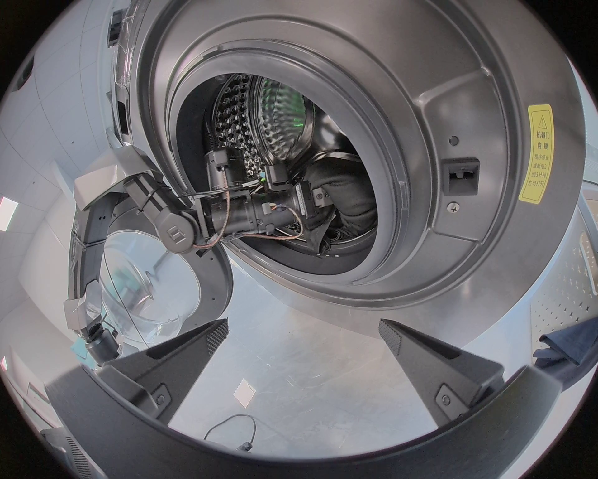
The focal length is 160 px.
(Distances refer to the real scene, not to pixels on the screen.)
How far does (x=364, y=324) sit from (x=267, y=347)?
40.4 cm

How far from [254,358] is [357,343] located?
15.44 inches

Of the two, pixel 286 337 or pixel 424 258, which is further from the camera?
pixel 286 337

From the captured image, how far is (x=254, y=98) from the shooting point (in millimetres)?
364

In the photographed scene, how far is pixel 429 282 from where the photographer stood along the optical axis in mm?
134

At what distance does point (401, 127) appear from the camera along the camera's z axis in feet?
0.214

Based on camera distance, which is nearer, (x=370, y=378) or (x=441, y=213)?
(x=441, y=213)

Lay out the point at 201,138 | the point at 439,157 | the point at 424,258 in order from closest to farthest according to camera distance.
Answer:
the point at 439,157 → the point at 424,258 → the point at 201,138

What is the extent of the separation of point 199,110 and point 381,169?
22.2 cm

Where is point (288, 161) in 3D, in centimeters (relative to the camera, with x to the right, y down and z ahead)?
(-3.4, -24.1, 47.7)

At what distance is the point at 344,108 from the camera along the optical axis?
0.229ft

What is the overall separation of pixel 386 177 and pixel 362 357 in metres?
0.488

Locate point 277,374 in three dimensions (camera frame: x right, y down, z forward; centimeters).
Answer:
(-7.4, 46.0, 44.0)

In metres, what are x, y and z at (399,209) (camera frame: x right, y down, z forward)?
(0.068, -0.020, 0.099)

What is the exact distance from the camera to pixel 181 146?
0.171m

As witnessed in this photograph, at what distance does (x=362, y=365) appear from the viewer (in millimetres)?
358

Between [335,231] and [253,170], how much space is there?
1.166 feet

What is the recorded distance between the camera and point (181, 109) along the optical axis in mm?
115

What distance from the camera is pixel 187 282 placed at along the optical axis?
1.084 feet

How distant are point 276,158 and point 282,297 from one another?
0.463 metres

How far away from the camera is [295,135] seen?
391 millimetres

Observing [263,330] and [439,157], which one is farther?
[263,330]

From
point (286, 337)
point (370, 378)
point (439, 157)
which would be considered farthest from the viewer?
point (286, 337)
